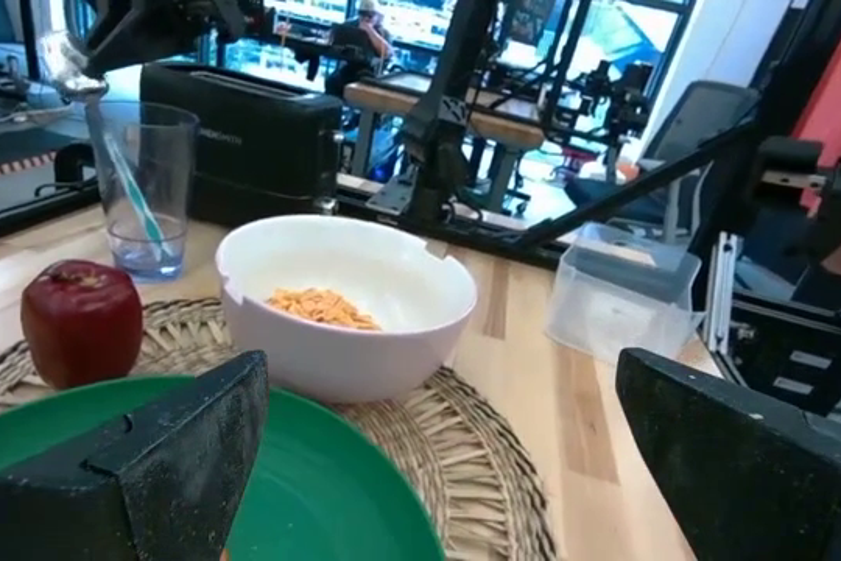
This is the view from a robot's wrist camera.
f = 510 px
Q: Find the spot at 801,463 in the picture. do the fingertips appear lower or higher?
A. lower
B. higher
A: B.
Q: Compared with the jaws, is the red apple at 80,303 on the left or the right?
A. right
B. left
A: B.
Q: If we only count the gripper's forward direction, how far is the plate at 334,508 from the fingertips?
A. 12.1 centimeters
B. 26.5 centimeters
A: A.
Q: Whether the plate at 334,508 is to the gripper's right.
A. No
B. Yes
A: A.
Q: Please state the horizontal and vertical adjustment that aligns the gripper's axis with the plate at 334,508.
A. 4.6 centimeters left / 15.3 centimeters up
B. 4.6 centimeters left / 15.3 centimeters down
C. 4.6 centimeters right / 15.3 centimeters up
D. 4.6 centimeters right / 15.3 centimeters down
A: B.
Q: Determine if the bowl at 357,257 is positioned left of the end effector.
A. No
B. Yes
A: B.
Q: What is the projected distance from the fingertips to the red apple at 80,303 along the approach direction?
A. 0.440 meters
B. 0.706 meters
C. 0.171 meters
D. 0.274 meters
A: C.
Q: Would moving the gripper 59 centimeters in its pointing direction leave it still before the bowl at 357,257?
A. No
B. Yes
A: A.
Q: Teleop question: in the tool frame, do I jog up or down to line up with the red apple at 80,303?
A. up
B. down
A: B.
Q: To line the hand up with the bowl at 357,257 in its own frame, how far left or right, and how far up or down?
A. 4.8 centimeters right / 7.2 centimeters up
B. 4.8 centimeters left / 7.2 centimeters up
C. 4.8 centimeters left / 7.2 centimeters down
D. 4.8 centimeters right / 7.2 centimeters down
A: C.
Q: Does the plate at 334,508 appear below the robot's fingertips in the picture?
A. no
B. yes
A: B.
